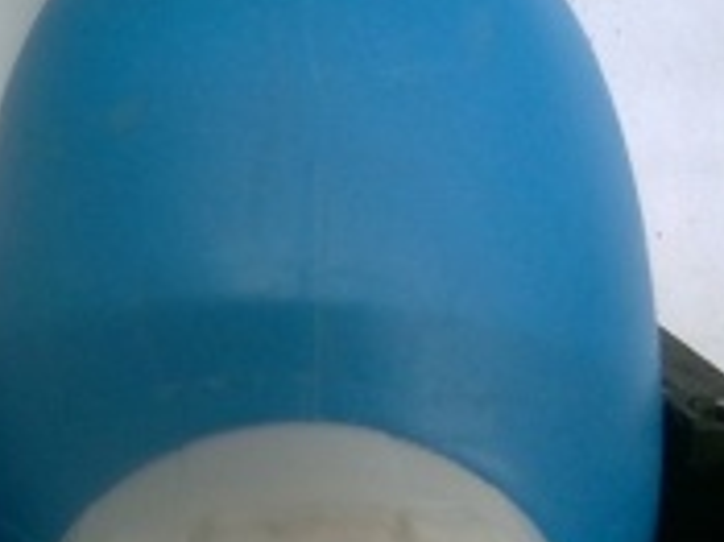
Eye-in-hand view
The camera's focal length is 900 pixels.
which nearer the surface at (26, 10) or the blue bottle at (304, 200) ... The blue bottle at (304, 200).
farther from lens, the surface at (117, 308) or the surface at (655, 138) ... The surface at (655, 138).
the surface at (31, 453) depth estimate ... 0.07 m.
